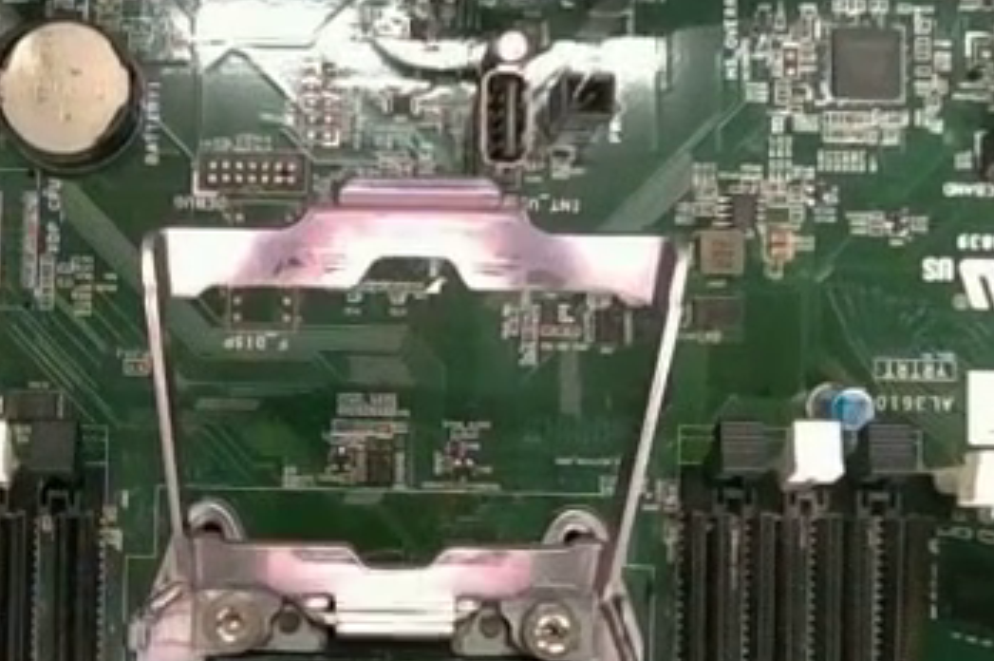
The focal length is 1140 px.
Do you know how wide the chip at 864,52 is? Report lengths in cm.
Something like 1.1 cm.
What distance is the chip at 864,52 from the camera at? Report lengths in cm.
Its depth is about 17.3 cm.
